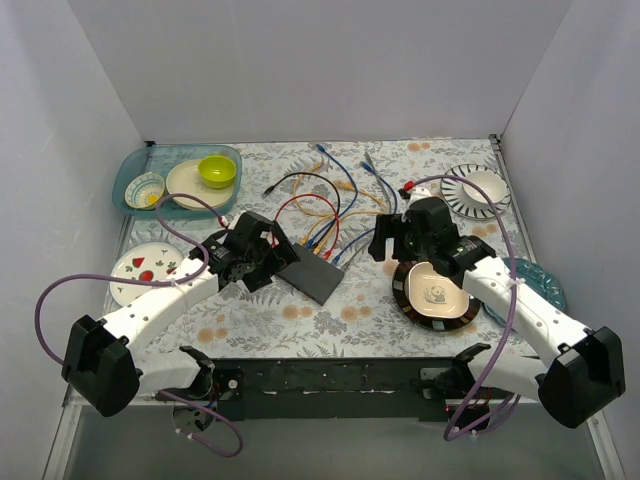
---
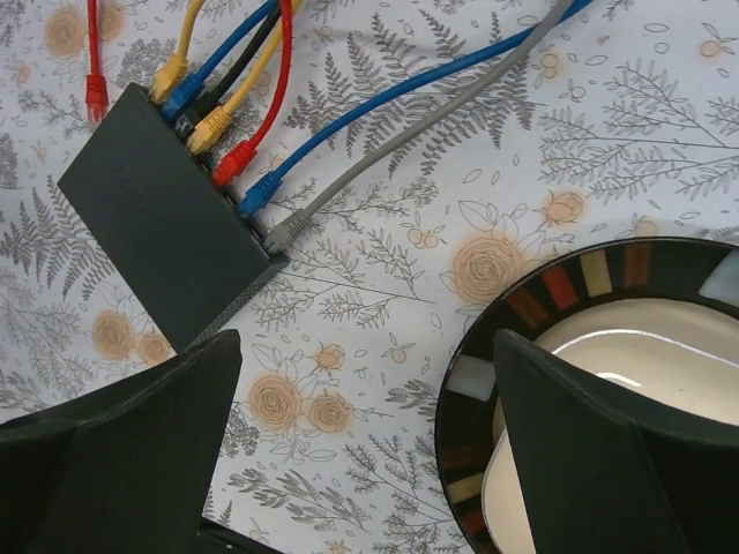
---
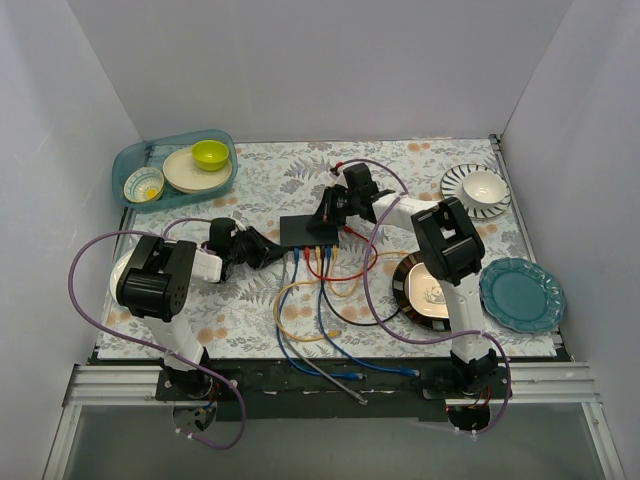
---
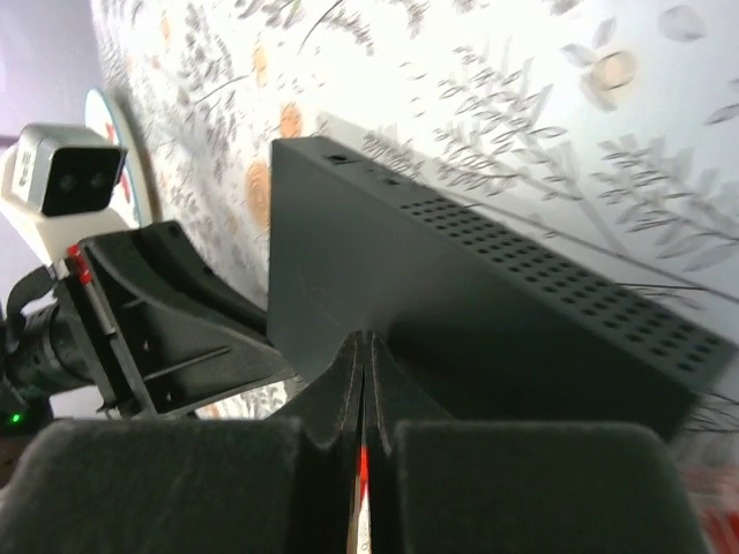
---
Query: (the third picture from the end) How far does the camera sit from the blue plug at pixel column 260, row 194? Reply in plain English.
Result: 286 millimeters from the camera.
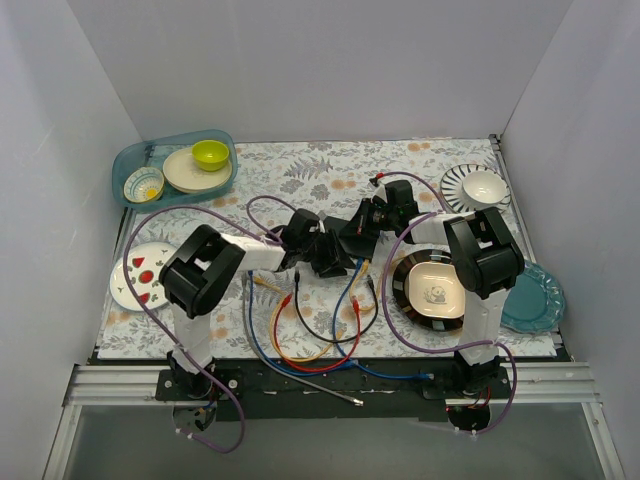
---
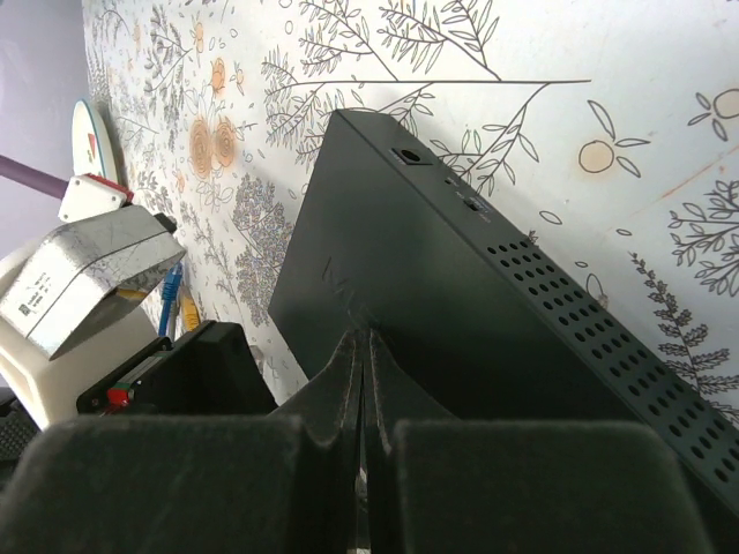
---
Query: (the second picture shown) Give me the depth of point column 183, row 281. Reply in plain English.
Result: About 301 millimeters from the camera.
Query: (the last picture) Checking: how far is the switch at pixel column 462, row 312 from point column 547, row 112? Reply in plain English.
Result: Looks like 57 millimeters.
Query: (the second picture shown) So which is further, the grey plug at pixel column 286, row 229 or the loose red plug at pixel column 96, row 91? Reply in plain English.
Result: The more distant is the loose red plug.
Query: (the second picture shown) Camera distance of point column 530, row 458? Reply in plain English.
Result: It's 115 millimeters away.
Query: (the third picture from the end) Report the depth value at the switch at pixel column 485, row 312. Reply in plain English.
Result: About 114 millimeters.
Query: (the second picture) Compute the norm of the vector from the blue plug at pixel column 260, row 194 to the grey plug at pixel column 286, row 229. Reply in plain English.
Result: I'd say 29 millimeters.
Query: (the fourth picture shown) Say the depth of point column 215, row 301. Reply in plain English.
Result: Estimated at 246 millimeters.
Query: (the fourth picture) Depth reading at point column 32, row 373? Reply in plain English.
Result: Looks like 263 millimeters.
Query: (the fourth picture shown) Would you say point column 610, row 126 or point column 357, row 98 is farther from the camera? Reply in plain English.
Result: Point column 357, row 98 sits farther back.
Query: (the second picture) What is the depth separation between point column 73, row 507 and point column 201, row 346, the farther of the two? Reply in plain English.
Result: Around 58 millimeters deeper.
